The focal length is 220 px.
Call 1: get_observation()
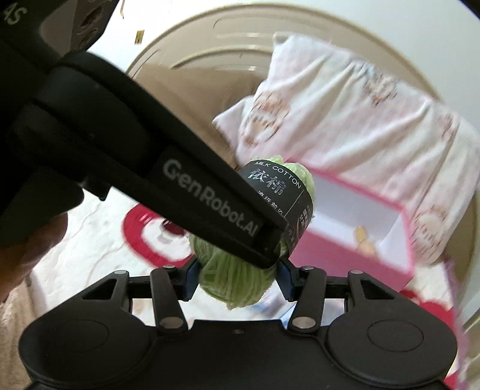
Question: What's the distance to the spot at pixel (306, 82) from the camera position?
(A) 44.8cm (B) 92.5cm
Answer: A

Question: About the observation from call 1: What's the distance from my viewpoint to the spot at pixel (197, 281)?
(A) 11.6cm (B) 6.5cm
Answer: A

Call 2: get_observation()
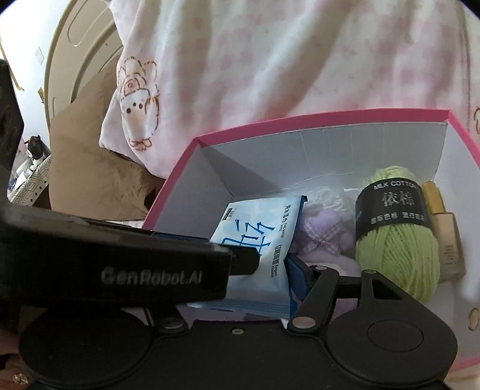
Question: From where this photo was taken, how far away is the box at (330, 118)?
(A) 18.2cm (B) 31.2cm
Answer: A

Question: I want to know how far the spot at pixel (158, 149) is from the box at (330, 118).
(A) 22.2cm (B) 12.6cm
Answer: A

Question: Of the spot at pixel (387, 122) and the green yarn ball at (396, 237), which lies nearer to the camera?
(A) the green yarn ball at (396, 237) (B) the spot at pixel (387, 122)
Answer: A

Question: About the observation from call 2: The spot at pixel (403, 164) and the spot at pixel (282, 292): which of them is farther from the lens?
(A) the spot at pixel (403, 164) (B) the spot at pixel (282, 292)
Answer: A

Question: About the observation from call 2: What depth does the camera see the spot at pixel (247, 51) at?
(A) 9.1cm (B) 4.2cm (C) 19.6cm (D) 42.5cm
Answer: C

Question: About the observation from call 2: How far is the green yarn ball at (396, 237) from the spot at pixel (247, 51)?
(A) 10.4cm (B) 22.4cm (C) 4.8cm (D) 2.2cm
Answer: B

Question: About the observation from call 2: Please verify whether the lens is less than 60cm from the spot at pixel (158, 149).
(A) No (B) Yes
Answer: B

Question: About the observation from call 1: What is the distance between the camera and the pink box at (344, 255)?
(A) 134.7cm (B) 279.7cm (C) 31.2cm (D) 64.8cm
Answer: C

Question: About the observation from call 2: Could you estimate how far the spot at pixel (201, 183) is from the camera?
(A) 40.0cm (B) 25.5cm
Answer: B

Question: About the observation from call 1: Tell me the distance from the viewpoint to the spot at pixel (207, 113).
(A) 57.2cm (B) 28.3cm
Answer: A

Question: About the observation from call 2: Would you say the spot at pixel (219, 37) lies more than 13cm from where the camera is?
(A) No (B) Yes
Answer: B

